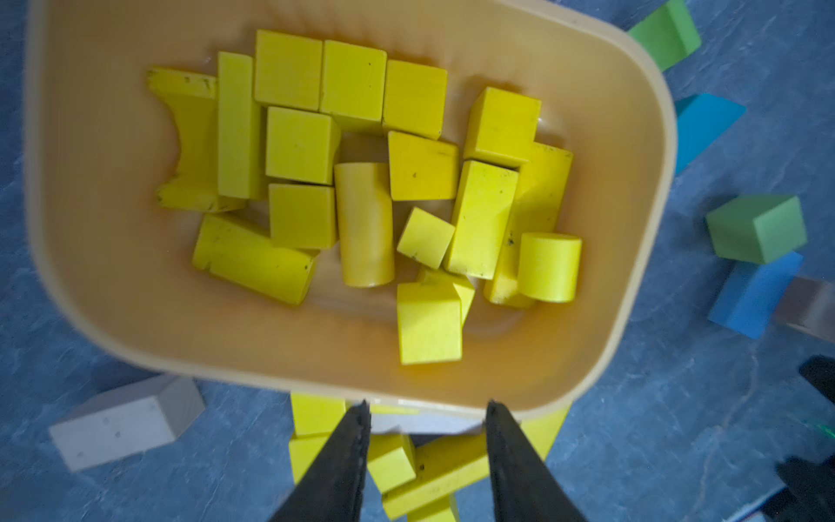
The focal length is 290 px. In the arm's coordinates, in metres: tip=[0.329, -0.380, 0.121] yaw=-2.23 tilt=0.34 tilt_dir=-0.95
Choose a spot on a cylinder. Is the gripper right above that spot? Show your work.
Cylinder: pixel (363, 196)
Spot straight below the gripper: (412, 361)
Error right in the image ≈ -0.022 m
Error up in the image ≈ 0.070 m
Image right, in the arm's axes = (cos(yaw), sin(yaw)) = (cos(-2.23), sin(-2.23)) = (-0.612, -0.790)
Image up, in the arm's axes = (-sin(yaw), cos(yaw)) = (0.790, -0.612)
Move = error right × image right + error up × image up = -0.022 × (-0.612, -0.790) + 0.070 × (0.790, -0.612) = (0.069, -0.025) m
Goal = tip + move = (0.329, -0.380) + (0.069, -0.025) = (0.398, -0.405) m
Length of the move = √(0.069² + (-0.025)²) = 0.073 m
Lined up (within 0.02 m)? 0.073 ≥ 0.02, so no
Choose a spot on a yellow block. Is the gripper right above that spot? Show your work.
Yellow block: pixel (236, 252)
Spot straight below the gripper: (412, 361)
Error right in the image ≈ -0.093 m
Error up in the image ≈ 0.043 m
Image right, in the arm's axes = (cos(yaw), sin(yaw)) = (cos(-2.23), sin(-2.23)) = (-0.612, -0.790)
Image up, in the arm's axes = (-sin(yaw), cos(yaw)) = (0.790, -0.612)
Move = error right × image right + error up × image up = -0.093 × (-0.612, -0.790) + 0.043 × (0.790, -0.612) = (0.091, 0.047) m
Goal = tip + move = (0.329, -0.380) + (0.091, 0.047) = (0.420, -0.333) m
Length of the move = √(0.091² + 0.047²) = 0.102 m
Lined up (within 0.02 m)? 0.102 ≥ 0.02, so no
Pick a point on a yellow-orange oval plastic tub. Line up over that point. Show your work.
Yellow-orange oval plastic tub: pixel (172, 319)
Spot straight below the gripper: (412, 361)
Error right in the image ≈ -0.110 m
Error up in the image ≈ 0.017 m
Image right, in the arm's axes = (cos(yaw), sin(yaw)) = (cos(-2.23), sin(-2.23)) = (-0.612, -0.790)
Image up, in the arm's axes = (-sin(yaw), cos(yaw)) = (0.790, -0.612)
Move = error right × image right + error up × image up = -0.110 × (-0.612, -0.790) + 0.017 × (0.790, -0.612) = (0.081, 0.076) m
Goal = tip + move = (0.329, -0.380) + (0.081, 0.076) = (0.410, -0.304) m
Length of the move = √(0.081² + 0.076²) = 0.111 m
Lined up before the move (within 0.02 m)? 0.111 ≥ 0.02, so no
